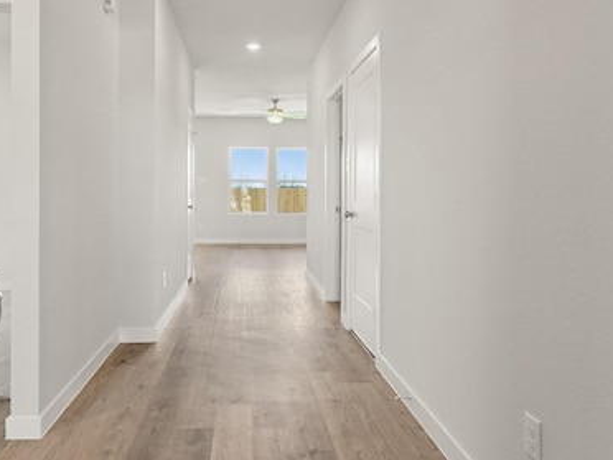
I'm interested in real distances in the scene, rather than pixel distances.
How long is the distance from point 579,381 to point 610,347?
0.16m

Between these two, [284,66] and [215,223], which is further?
[215,223]

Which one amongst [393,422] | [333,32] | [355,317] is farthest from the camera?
[333,32]

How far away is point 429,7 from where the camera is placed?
106 inches

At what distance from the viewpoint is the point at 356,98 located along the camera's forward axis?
4428 mm

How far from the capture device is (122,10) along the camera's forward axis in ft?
13.2

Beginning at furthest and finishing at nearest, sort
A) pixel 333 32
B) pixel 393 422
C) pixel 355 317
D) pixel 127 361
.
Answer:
pixel 333 32
pixel 355 317
pixel 127 361
pixel 393 422

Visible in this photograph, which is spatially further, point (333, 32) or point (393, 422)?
point (333, 32)

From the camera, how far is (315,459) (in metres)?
2.40

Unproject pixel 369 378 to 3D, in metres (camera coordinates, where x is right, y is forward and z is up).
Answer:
(0.36, 3.49, -0.85)

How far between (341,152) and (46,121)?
337 cm

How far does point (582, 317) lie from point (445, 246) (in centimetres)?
97

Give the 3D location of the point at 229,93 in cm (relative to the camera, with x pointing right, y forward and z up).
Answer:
(-122, 917, 217)

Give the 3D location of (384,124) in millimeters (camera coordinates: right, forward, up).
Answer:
(459, 3509, 628)

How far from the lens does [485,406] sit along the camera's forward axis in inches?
82.5

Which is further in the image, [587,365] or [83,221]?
[83,221]

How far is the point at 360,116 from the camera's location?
4.33m

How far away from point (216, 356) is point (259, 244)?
8.20m

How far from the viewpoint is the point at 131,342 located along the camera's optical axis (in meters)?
4.14

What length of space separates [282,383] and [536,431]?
182 centimetres

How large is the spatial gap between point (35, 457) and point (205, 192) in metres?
9.93

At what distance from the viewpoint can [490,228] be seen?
6.69ft

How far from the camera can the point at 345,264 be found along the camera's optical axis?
15.9 ft
